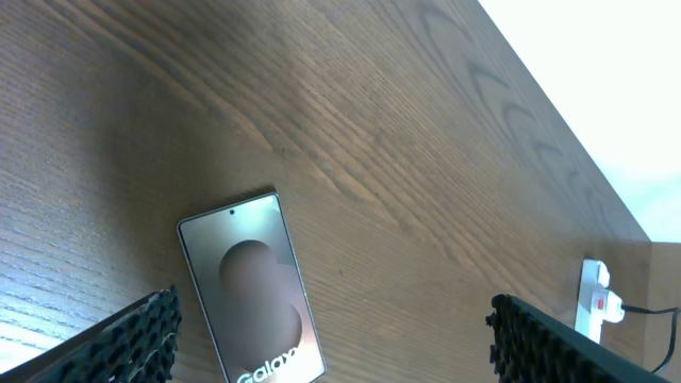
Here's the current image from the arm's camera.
Question: Based on this wrist cam shot, is the phone located at (235, 239) left of where the TCP is now? Return JSON.
Answer: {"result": true}

Question: The phone located at (235, 239): still ahead of the fingertips after they advance 200 millimeters in the direction they face? Return JSON.
Answer: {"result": false}

